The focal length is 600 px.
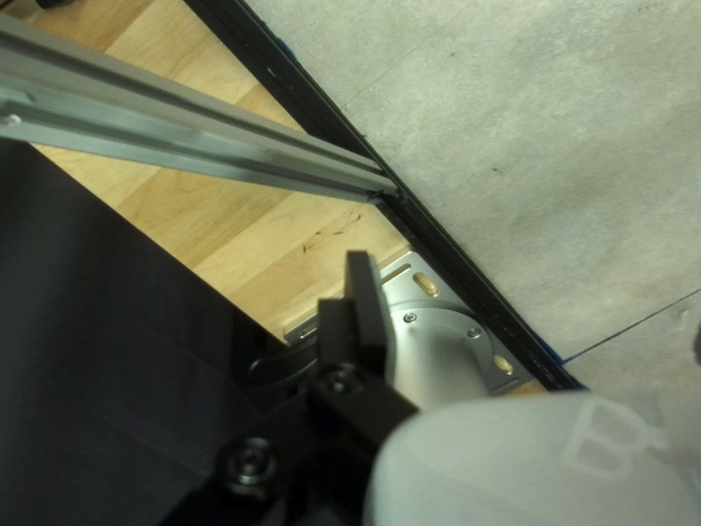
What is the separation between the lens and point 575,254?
1.516 feet

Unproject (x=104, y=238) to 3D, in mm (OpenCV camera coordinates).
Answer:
(-232, -23, 545)

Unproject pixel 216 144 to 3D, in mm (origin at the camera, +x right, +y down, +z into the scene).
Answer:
(-44, -39, 192)

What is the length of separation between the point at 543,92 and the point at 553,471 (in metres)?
0.343

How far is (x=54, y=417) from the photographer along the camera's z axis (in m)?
0.435

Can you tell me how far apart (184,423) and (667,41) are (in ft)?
1.595

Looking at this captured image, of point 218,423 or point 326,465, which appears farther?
point 218,423

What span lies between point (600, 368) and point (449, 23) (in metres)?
0.341

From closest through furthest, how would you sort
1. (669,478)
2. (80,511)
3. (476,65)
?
(669,478), (476,65), (80,511)

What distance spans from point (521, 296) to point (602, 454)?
1.373 feet

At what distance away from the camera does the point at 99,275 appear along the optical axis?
0.533 m

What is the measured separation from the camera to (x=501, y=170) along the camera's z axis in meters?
0.408

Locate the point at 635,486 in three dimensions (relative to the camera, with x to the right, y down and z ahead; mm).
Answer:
(32, 26, 73)

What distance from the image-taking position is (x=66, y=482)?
41.8cm

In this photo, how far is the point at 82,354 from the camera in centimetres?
49.4

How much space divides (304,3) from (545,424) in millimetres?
299

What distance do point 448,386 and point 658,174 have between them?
0.201 meters

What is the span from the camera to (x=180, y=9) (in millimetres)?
319

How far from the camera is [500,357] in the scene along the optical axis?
51.8 cm

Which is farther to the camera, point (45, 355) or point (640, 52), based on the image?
point (45, 355)

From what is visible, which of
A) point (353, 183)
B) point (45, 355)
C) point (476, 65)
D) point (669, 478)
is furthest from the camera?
point (45, 355)

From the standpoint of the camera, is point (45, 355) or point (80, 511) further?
point (45, 355)

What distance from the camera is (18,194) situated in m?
0.491
